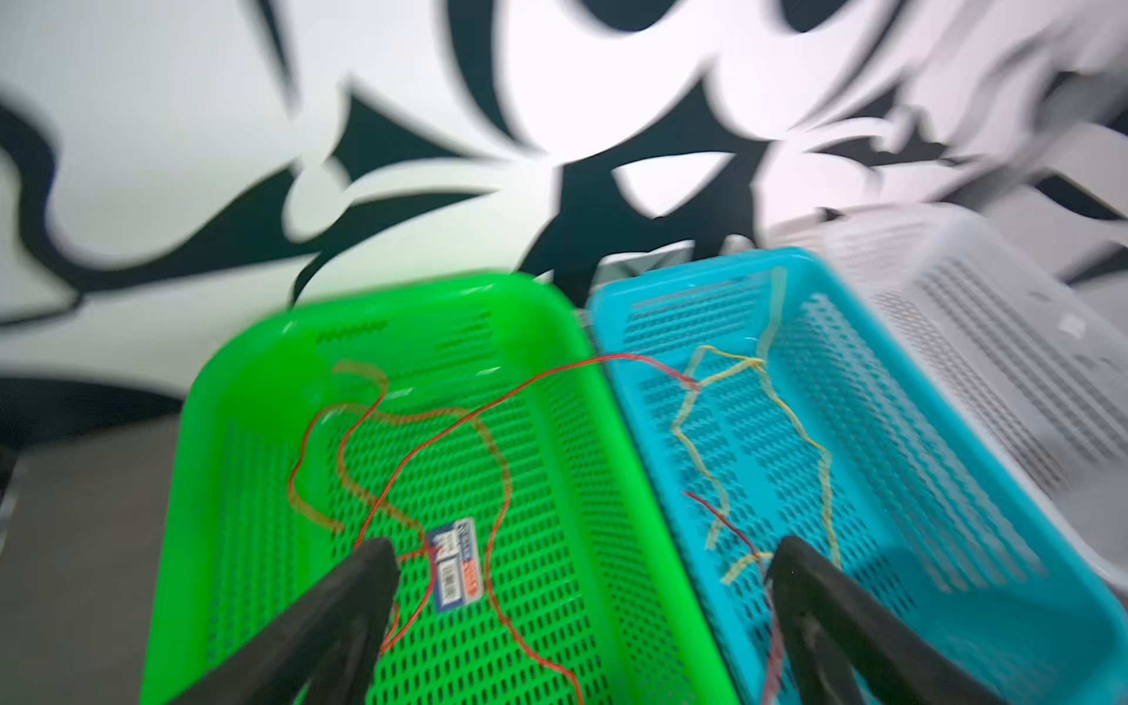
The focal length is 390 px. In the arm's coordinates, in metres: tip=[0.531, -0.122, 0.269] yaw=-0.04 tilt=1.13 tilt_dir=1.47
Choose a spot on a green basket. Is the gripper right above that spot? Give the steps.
Green basket: pixel (589, 576)
Going straight down, the gripper lands at: (532, 629)
Offset right in the picture ≈ 0.042 m
Offset up in the picture ≈ 0.032 m
Picture right, in the arm's axes = (cos(yaw), sin(yaw)) = (cos(-0.04), sin(-0.04)) = (0.999, -0.040)
Picture up, in the arm's axes = (-sin(yaw), cos(yaw)) = (0.040, 0.999)
Move = offset right × picture right + offset up × picture up = 0.042 × (0.999, -0.040) + 0.032 × (0.040, 0.999) = (0.043, 0.030) m
Target = tip + move = (0.531, -0.122) + (0.043, 0.030) = (0.574, -0.092) m
Length of the move = √(0.043² + 0.030²) = 0.052 m
Lined up (within 0.02 m)? 0.052 ≥ 0.02, so no
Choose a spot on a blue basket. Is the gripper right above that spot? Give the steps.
Blue basket: pixel (953, 549)
Going straight down, the gripper lands at: (532, 629)
Offset right in the picture ≈ 0.334 m
Offset up in the picture ≈ 0.049 m
Picture right, in the arm's axes = (cos(yaw), sin(yaw)) = (cos(-0.04), sin(-0.04)) = (0.999, -0.040)
Picture up, in the arm's axes = (-sin(yaw), cos(yaw)) = (0.040, 0.999)
Move = offset right × picture right + offset up × picture up = 0.334 × (0.999, -0.040) + 0.049 × (0.040, 0.999) = (0.336, 0.036) m
Target = tip + move = (0.531, -0.122) + (0.336, 0.036) = (0.867, -0.086) m
Length of the move = √(0.336² + 0.036²) = 0.338 m
Lined up (within 0.02 m)? 0.338 ≥ 0.02, so no
